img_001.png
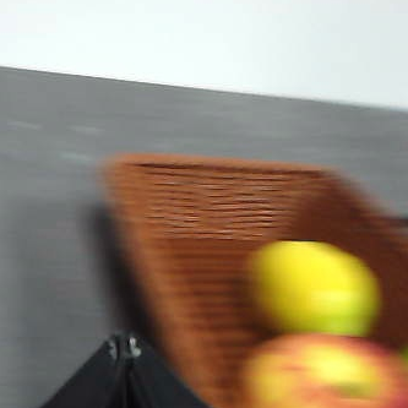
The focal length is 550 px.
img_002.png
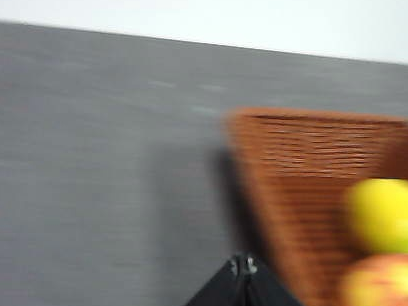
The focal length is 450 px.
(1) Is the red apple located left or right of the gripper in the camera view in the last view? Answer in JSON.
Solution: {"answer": "right"}
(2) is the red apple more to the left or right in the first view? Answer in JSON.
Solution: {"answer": "right"}
